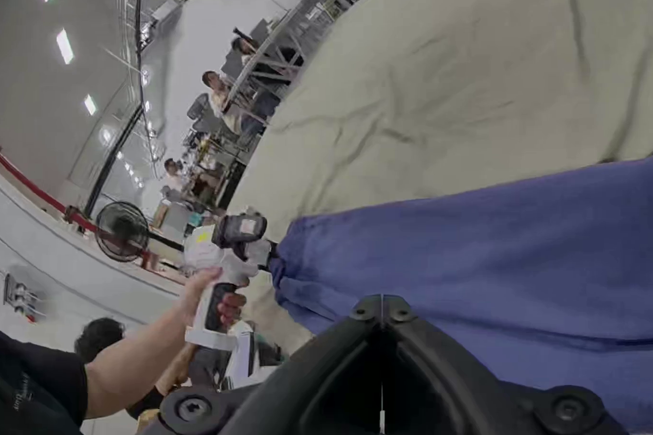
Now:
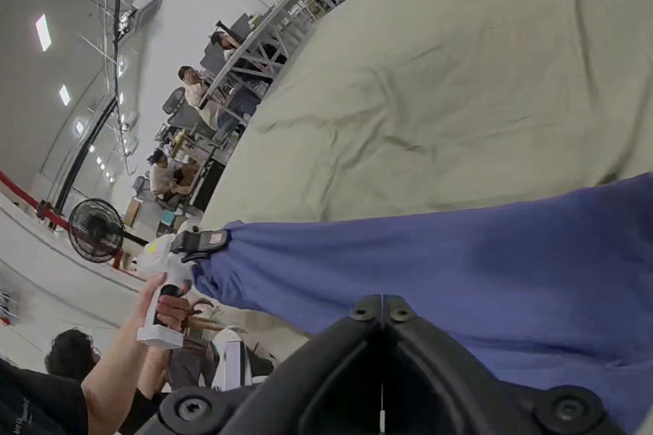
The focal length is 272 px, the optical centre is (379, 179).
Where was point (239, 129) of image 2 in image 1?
[262, 131]
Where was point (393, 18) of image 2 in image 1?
[398, 15]
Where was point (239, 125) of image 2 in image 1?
[262, 128]
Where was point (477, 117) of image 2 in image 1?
[467, 105]
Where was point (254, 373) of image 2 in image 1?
[263, 363]
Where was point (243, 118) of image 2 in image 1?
[266, 121]
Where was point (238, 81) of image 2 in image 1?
[261, 85]
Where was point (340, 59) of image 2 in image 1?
[348, 58]
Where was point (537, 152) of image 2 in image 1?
[524, 136]
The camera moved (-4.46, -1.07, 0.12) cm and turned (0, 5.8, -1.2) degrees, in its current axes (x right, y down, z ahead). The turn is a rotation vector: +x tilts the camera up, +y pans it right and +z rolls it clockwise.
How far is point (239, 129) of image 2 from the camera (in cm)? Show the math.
Same point in image 1: (262, 131)
Lens distortion: too large to triangulate
Depth ≈ 267.8 cm
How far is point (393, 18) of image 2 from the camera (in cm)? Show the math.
Same point in image 1: (398, 15)
Lens distortion: too large to triangulate
Depth ≈ 64.9 cm
